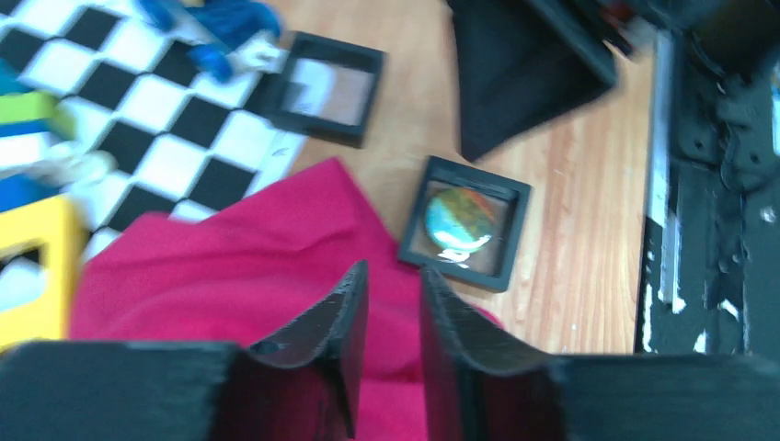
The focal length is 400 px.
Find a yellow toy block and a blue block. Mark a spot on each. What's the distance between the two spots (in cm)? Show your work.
Yellow toy block: pixel (41, 224), depth ≈ 22.2 cm
Blue block: pixel (23, 190), depth ≈ 22.5 cm
Difference across the image ≈ 2.4 cm
Depth difference = 22.5 − 22.2 = 0.3 cm
Straight-line distance = √(difference across the image² + depth difference²) = √(2.4² + 0.3²) = 2.4 cm
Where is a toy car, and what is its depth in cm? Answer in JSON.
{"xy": [236, 25], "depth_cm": 24.7}
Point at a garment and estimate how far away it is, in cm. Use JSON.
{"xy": [215, 279], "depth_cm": 23.1}
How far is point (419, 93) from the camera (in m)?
0.291
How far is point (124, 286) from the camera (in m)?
0.228
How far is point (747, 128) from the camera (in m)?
0.287
